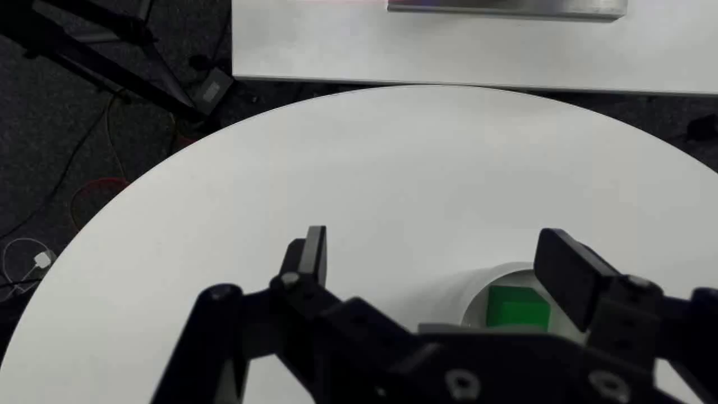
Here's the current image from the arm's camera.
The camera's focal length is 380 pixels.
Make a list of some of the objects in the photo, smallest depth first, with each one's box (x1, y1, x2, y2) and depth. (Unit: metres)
green cube: [486, 286, 550, 331]; 0.404 m
white power adapter: [34, 250, 56, 269]; 1.400 m

